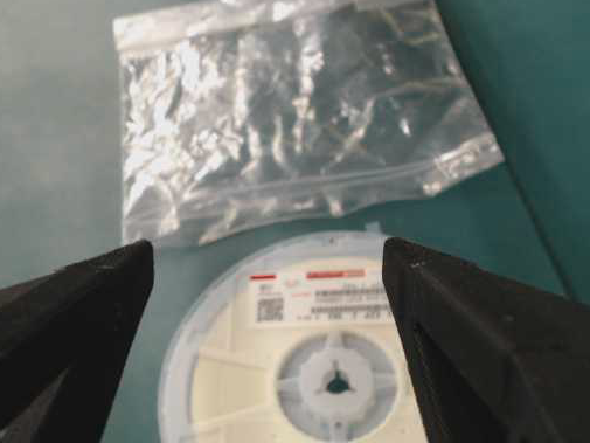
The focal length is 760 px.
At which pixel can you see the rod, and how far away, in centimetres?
no rod in view
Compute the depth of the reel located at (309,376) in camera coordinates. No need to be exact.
37 cm
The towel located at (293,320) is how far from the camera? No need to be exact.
no towel visible
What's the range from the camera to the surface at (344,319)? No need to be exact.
39 cm
